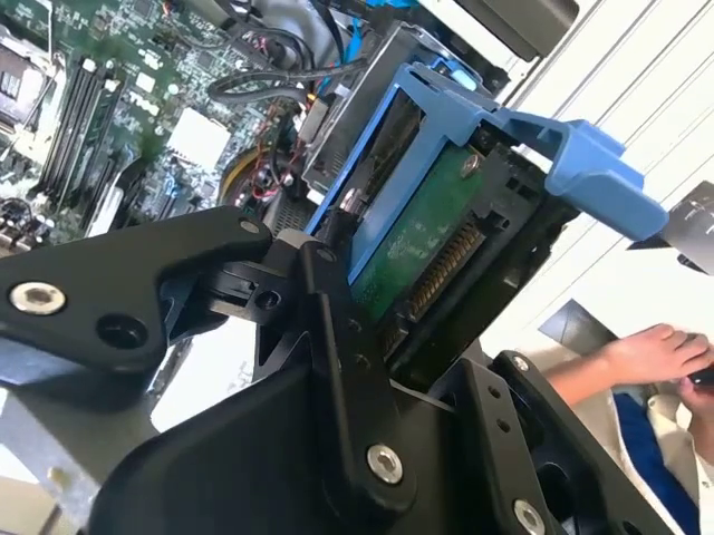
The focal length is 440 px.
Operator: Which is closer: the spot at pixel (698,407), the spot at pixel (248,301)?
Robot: the spot at pixel (248,301)
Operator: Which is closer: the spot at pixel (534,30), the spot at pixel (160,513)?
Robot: the spot at pixel (160,513)
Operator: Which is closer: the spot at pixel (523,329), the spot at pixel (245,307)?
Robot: the spot at pixel (245,307)
